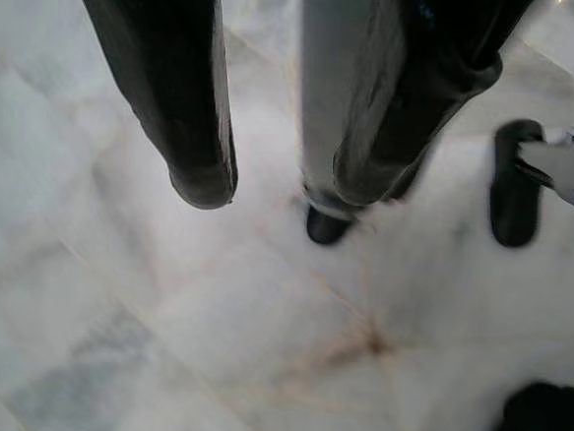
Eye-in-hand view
How far is the surface at x=271, y=290 from me, looking through this camera (mm)?
587 mm.

So how far away from us is the surface at x=156, y=386 in this picture (mm)?
574 mm.

In three-dimensional space, how far apart are the surface at x=259, y=296 and the surface at x=271, y=290 (mm)?
20 mm.

What's the length of the vector from the surface at x=88, y=197 to the surface at x=273, y=399 (mm)?
435 mm.

Range to the surface at x=88, y=197 (mm)?
643 mm.

Depth reading at the surface at x=273, y=399 (mm)?
556 mm.

